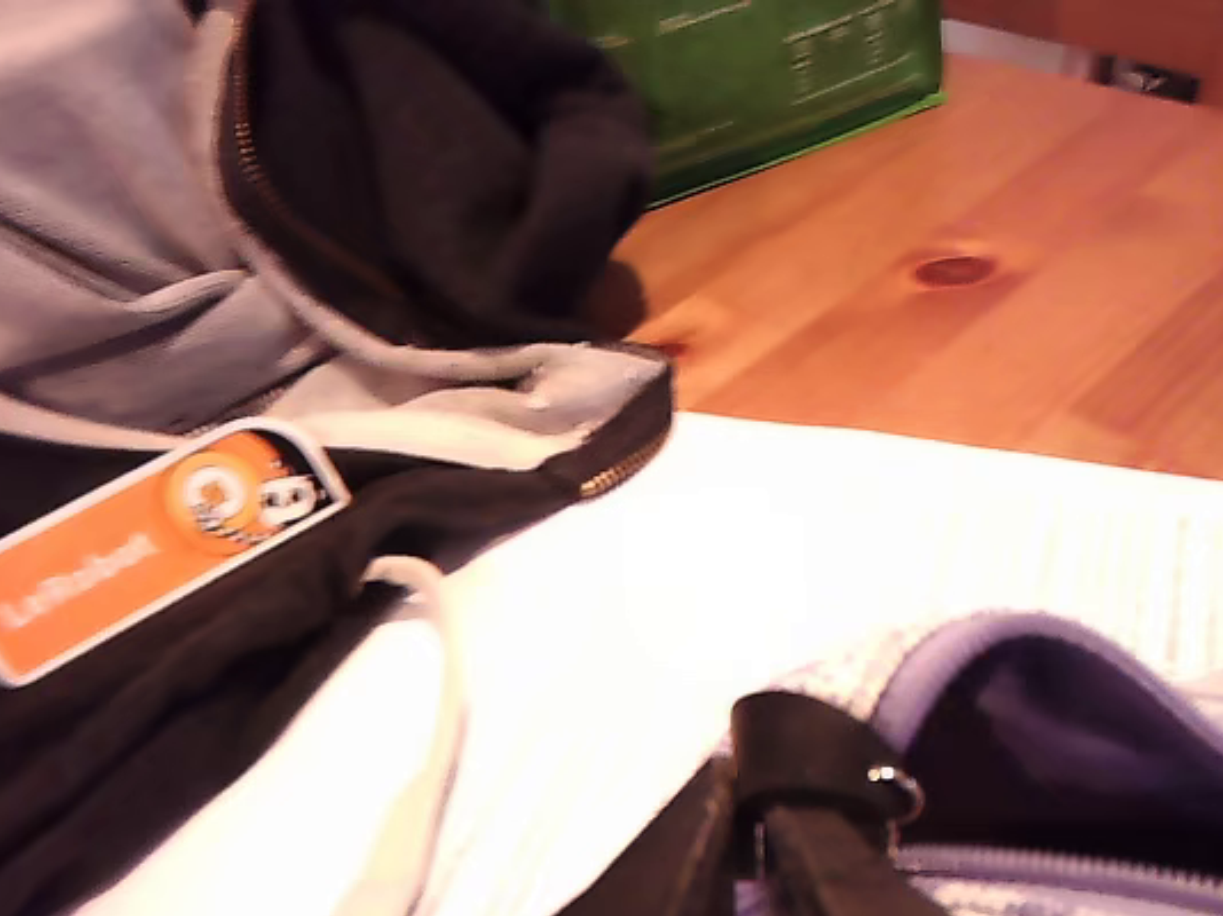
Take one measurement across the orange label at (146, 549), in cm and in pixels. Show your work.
True size ~ 3.7 cm
Opposite edges: (110, 483), (176, 603)
Size in pixels = sqrt((176 - 110)**2 + (603 - 483)**2) = 137 px
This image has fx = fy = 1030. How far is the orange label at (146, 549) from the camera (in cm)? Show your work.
Depth = focal length * true size / size in pixels = 1030 * 3.7 / 137 = 27.8 cm
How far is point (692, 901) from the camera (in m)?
0.094
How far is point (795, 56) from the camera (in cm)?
40.9
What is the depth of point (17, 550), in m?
0.273
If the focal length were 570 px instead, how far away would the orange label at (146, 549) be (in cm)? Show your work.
Depth = focal length * true size / size in pixels = 570 * 3.7 / 137 = 15.4 cm
